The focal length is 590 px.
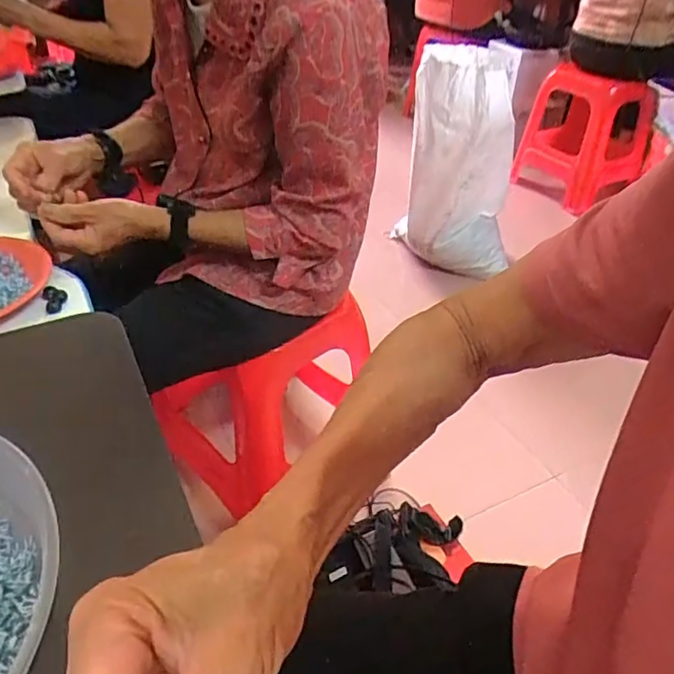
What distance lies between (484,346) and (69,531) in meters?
0.427

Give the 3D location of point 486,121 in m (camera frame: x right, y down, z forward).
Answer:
(0.396, -0.571, 1.556)

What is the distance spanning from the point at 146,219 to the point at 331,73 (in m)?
0.296

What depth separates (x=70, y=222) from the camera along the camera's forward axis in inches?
28.58

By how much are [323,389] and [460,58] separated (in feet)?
3.003

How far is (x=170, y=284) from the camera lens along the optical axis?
82.8 centimetres

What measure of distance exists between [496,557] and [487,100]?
1112mm

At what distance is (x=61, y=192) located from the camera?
0.763m

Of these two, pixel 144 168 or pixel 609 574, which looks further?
pixel 144 168

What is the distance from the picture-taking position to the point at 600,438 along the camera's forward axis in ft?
4.298

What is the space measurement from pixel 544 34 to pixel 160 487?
8.472ft

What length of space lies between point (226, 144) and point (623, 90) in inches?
71.41

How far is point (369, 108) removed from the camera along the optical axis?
70.0cm

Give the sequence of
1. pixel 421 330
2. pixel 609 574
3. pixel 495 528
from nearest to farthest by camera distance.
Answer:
pixel 609 574, pixel 421 330, pixel 495 528

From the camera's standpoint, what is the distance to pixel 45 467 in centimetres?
52.8

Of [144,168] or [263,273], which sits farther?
[144,168]

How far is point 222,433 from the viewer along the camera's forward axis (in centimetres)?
138.9

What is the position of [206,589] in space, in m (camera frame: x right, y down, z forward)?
(-0.045, 0.088, 0.204)

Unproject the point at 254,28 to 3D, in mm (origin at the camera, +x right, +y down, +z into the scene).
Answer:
(-81, -306, 581)

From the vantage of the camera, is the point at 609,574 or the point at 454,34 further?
the point at 454,34

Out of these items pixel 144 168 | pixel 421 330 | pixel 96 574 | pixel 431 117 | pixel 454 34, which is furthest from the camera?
pixel 454 34

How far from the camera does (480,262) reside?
1.900 m

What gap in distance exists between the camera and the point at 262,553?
0.714ft
